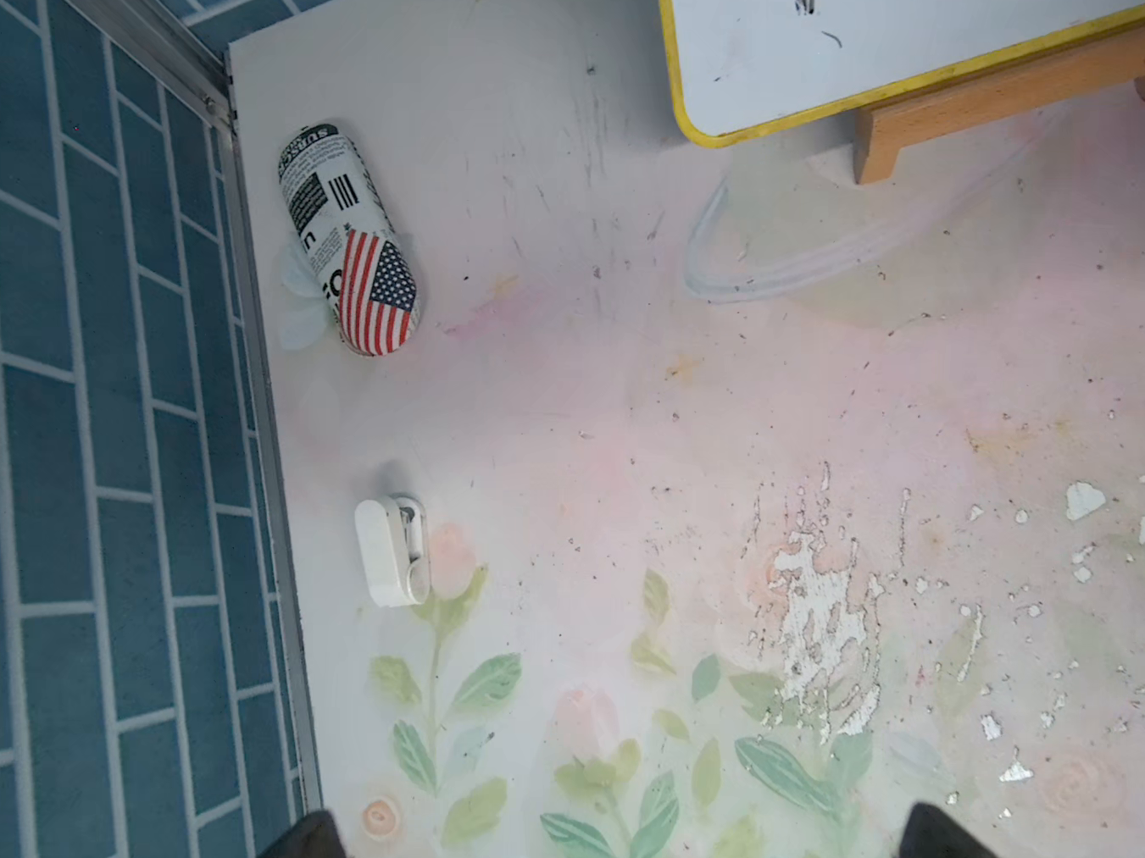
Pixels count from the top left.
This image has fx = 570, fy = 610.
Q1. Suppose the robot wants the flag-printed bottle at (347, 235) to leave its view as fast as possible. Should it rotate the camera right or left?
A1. right

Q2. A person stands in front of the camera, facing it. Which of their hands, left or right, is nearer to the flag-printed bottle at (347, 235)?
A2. right

